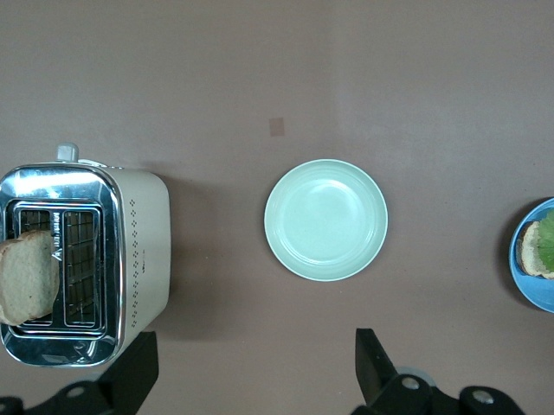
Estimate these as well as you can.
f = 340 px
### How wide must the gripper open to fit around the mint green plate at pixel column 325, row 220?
About 19.9 cm

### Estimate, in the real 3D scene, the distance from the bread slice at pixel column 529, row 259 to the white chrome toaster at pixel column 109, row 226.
About 63.0 cm

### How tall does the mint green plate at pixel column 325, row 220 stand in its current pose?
About 2.1 cm

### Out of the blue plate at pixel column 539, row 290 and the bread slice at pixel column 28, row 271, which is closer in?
The bread slice

